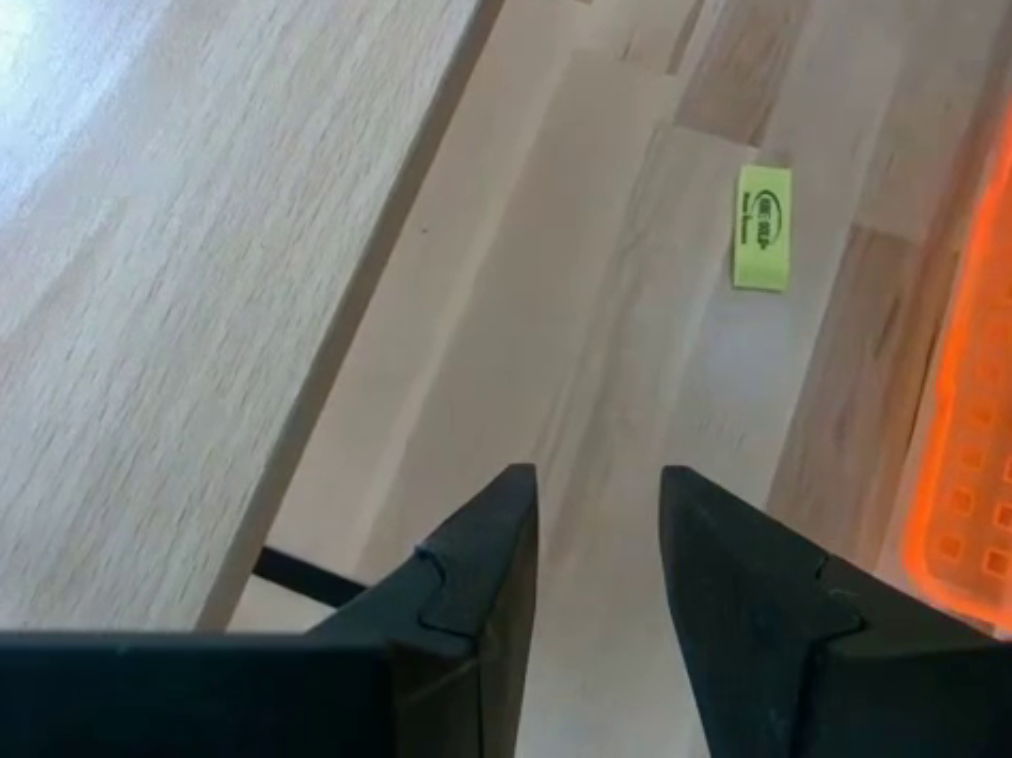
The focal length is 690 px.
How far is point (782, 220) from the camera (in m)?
0.277
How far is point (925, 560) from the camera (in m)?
0.246
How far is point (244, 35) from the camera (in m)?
0.144
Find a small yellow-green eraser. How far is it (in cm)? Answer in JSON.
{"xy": [767, 182], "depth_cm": 28.1}
